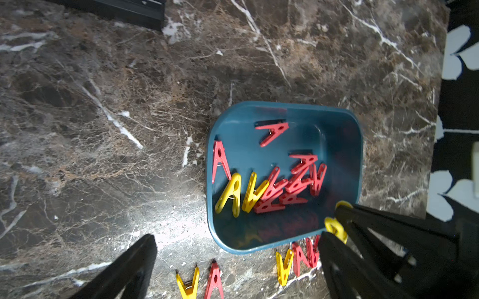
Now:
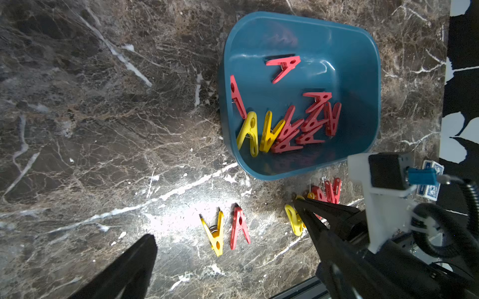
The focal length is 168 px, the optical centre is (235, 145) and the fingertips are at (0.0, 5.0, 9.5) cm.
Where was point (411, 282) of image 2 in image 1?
out of view
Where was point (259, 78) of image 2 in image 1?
[247, 141]
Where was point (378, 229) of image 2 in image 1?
out of view
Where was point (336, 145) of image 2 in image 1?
[319, 209]
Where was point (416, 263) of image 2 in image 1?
out of view
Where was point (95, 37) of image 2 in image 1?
[94, 104]
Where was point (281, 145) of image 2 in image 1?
[263, 205]
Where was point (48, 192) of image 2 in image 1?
[29, 247]
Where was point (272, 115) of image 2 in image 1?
[256, 176]
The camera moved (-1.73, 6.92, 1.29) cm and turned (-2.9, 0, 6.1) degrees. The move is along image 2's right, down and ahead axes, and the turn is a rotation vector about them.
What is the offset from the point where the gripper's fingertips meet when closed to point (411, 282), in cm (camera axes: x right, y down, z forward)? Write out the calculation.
Match in image 1: out of view, so can't triangulate
Depth by eye ≈ 14.6 cm
Right of the camera ≈ 15.3 cm
Down from the camera ≈ 11.2 cm
From the fingertips = (right, down, depth) - fingertips = (15.3, 11.2, 14.6) - (0.0, 5.0, 9.5) = (15.3, 6.2, 5.1) cm
Between the fingers? no
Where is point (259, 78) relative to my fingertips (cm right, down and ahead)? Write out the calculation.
Match in image 1: (247, 141)
Lens distortion: small, but non-square pixels can throw off triangulation
Depth by eye ≈ 24.3 cm
Right of the camera ≈ 3.5 cm
Down from the camera ≈ -9.0 cm
From the fingertips = (right, down, depth) - fingertips = (3.5, -9.0, 24.3) - (0.0, 5.0, 9.5) = (3.5, -14.0, 14.8) cm
Between the fingers? no
